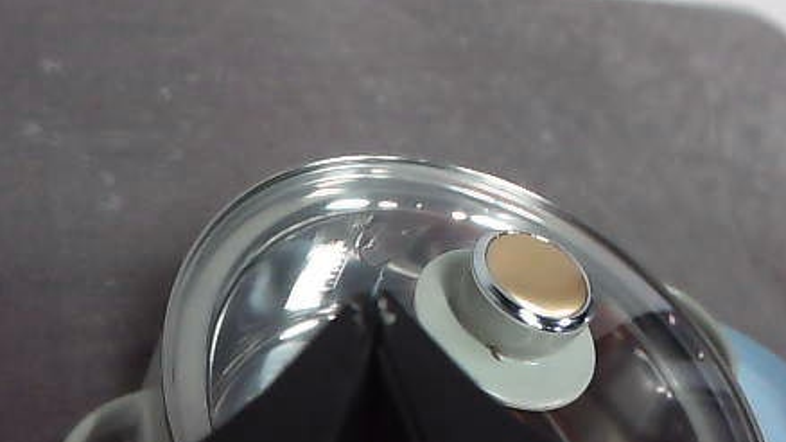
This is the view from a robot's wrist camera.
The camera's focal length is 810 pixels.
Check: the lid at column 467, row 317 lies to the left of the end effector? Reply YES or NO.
NO
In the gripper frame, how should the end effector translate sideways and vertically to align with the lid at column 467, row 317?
right by 1.3 inches, down by 3.1 inches
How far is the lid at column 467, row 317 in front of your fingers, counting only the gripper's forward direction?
4.9 inches
